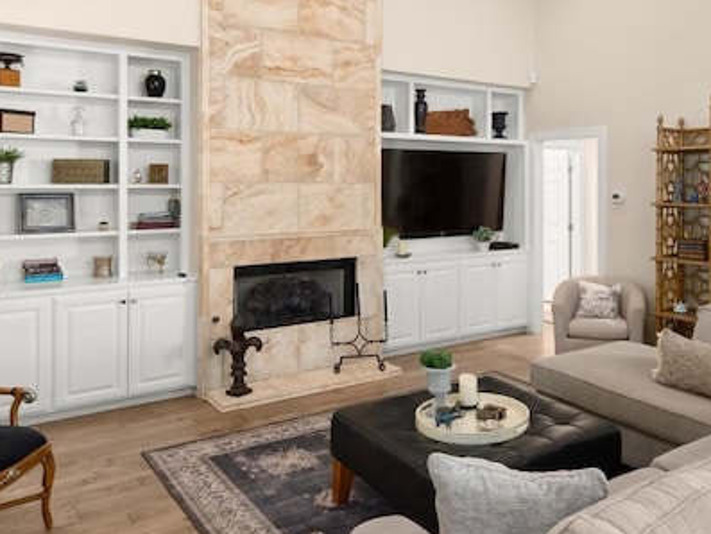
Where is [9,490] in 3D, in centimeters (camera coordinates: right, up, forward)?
(-176, -114, 384)

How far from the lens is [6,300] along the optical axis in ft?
15.2

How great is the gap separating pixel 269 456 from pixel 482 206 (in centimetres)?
374

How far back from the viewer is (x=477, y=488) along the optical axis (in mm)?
1684

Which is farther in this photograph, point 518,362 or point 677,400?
point 518,362

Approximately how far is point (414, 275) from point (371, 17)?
7.61 feet

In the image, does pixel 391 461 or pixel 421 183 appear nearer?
pixel 391 461

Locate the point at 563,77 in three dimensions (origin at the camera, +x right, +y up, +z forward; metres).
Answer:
(2.04, 1.86, 6.45)

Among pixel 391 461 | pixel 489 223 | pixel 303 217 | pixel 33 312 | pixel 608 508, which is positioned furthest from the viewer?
pixel 489 223

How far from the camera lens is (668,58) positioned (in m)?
5.42

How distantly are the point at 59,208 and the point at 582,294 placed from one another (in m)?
4.09

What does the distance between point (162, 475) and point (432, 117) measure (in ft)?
13.3

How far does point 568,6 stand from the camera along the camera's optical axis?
635 cm

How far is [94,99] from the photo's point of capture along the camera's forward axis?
204 inches

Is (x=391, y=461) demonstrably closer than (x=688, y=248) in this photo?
Yes

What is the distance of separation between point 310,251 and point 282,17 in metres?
1.86

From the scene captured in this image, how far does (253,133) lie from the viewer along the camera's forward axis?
5319 millimetres

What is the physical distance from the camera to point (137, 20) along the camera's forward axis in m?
4.89

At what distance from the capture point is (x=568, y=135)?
21.1 ft

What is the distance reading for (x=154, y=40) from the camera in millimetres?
4958

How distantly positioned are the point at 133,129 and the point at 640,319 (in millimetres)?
4226

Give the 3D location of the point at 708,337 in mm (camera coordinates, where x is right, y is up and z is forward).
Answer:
(1934, -392, 3571)

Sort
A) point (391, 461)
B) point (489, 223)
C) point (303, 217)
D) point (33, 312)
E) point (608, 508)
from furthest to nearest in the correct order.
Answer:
point (489, 223), point (303, 217), point (33, 312), point (391, 461), point (608, 508)
